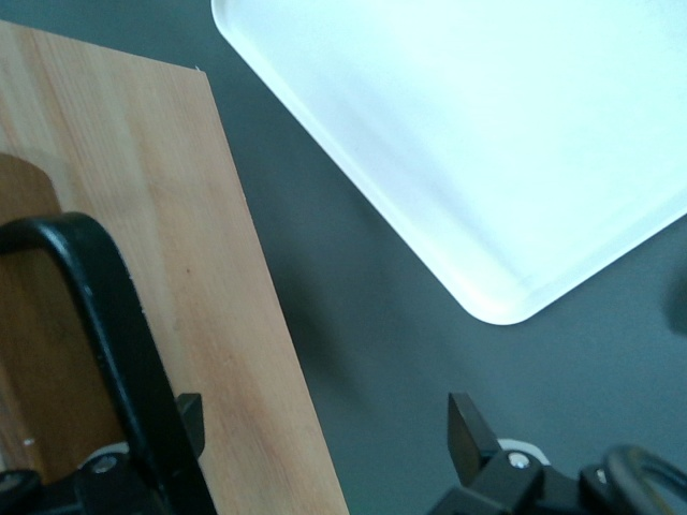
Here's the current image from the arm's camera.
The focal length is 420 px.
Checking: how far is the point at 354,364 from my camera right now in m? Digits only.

0.401

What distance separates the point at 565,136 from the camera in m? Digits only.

0.277

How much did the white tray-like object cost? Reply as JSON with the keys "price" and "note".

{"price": null, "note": "The photo can't show what it cost."}

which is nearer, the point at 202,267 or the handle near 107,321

handle near 107,321

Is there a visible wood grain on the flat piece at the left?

Yes, it has wood grain.

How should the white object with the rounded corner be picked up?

Grip it gently by its rim and keep it level as you lift.

